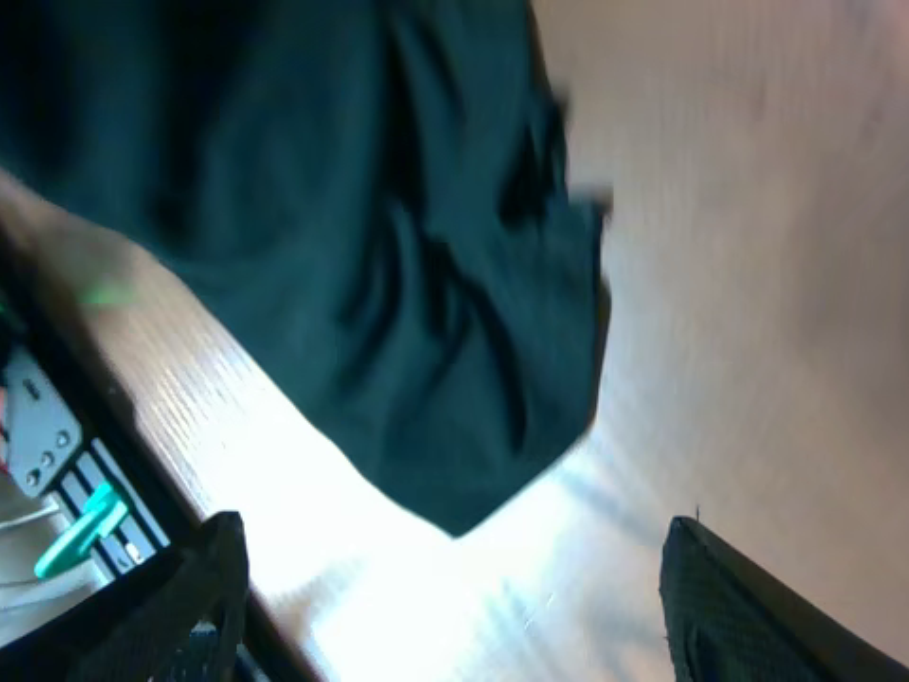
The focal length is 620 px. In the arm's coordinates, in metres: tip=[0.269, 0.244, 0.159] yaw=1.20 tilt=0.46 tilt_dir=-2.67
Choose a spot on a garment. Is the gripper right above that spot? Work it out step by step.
Garment: at (307, 141)
Spot straight below the gripper: (604, 372)
Gap right in the image ≈ -0.133 m
Gap up in the image ≈ 0.100 m
Image right, in the arm's axes = (cos(yaw), sin(yaw)) = (cos(1.20), sin(1.20)) = (0.362, 0.932)
Image up, in the arm's axes = (-sin(yaw), cos(yaw)) = (-0.932, 0.362)
Move = gap right × image right + gap up × image up = -0.133 × (0.362, 0.932) + 0.100 × (-0.932, 0.362) = (-0.141, -0.088) m
New position = tip + move = (0.269, 0.244) + (-0.141, -0.088) = (0.128, 0.156) m
Distance to move = √((-0.141)² + (-0.088)²) = 0.166 m
Lined up (within 0.02 m)? 0.166 ≥ 0.02, so no
